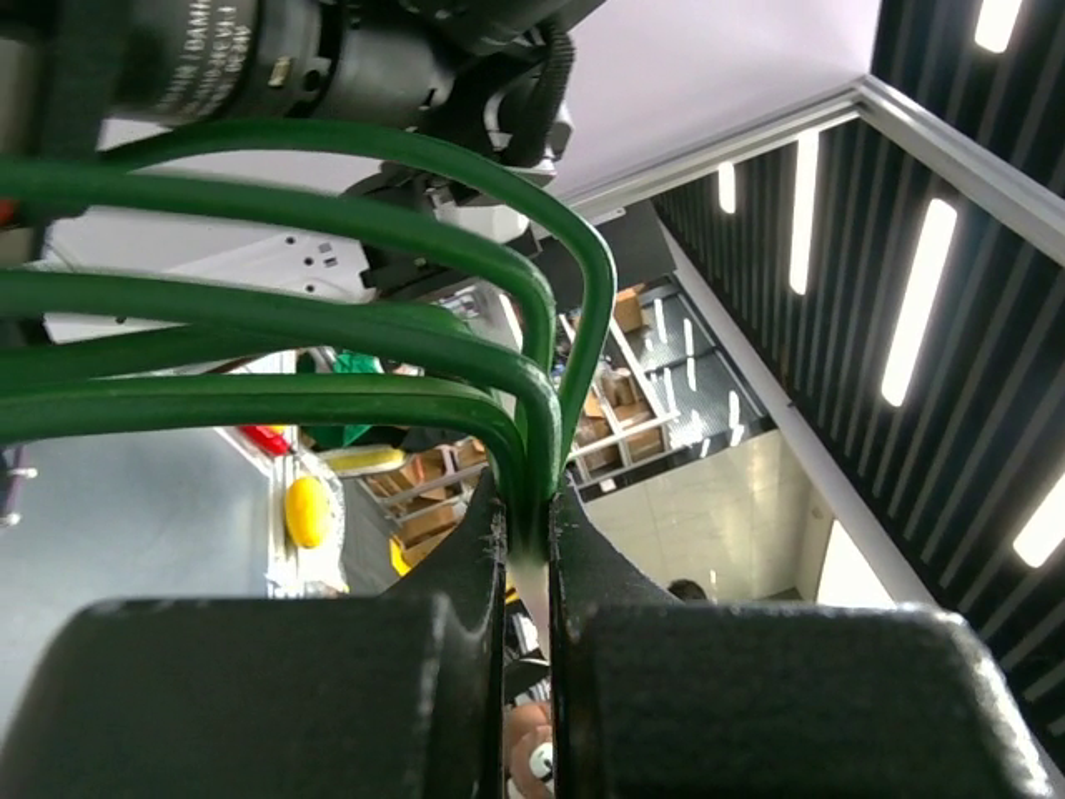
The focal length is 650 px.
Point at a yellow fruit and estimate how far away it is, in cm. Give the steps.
Pixel: (308, 516)
Opposite edges: (307, 476), (307, 546)
Size in the image = 546 - 476 = 70 px
Real size ~ 10.7 cm
Depth = focal length * real size / size in the image = 650 * 10.7 / 70 = 99.4 cm
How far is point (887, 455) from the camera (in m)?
3.80
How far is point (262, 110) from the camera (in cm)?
15.1
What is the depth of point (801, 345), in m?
4.36
